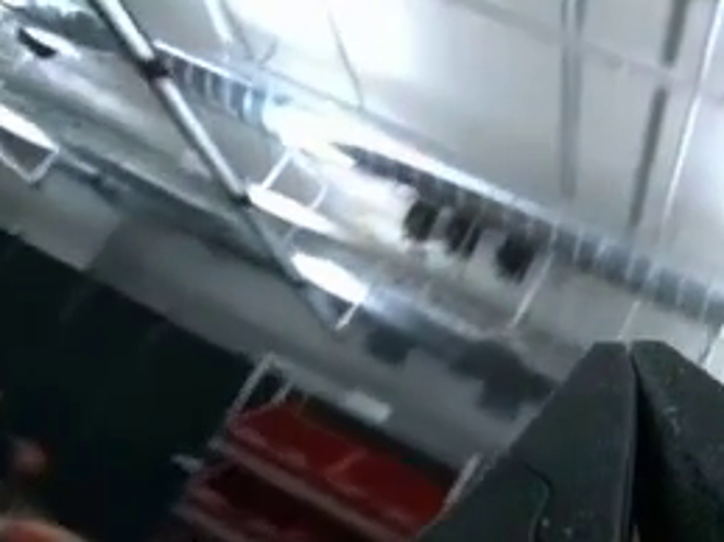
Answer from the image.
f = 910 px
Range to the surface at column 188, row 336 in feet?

16.6 feet

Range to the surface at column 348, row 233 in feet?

16.9 feet

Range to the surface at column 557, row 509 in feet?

0.2 feet

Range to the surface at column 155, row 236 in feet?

18.5 feet

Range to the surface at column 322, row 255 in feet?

17.5 feet

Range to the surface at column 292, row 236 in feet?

17.4 feet

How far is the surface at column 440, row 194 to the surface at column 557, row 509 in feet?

15.3 feet

